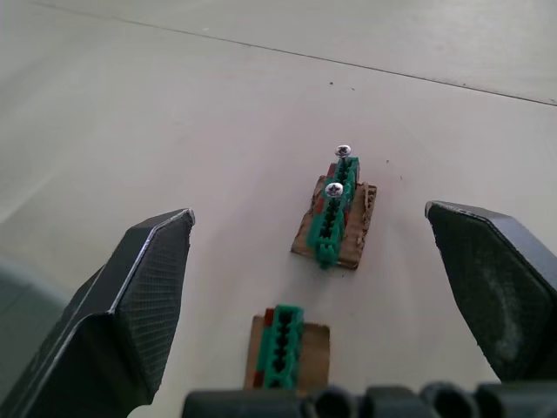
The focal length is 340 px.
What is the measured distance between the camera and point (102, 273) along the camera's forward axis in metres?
0.066

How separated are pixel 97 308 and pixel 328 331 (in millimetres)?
71

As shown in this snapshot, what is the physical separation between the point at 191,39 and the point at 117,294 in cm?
23.1

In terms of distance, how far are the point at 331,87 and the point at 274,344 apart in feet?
0.454

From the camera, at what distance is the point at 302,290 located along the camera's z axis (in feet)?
0.393

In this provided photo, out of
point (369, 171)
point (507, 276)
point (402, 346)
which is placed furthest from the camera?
point (369, 171)

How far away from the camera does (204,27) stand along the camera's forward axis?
0.822 feet

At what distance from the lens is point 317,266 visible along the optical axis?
124 millimetres

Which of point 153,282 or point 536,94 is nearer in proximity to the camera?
point 153,282

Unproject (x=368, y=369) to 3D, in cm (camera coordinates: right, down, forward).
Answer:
(2.7, 4.8, 10.0)

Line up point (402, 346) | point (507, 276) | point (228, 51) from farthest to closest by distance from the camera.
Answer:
point (228, 51) → point (402, 346) → point (507, 276)

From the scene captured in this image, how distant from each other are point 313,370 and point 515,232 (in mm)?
66

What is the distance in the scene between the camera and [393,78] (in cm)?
18.0

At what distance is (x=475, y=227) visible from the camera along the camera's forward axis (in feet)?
0.256

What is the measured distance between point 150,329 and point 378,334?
69 mm

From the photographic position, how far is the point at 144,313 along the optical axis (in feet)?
0.218

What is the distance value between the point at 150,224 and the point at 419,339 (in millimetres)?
82

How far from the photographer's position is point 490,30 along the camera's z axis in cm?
19.2

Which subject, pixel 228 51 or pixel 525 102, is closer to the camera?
pixel 525 102

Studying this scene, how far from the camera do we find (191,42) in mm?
241

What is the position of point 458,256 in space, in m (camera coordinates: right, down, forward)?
(0.046, 0.012, 0.086)

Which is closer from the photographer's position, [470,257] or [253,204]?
[470,257]

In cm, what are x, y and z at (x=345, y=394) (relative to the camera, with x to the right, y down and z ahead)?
(1.0, 2.8, 5.1)
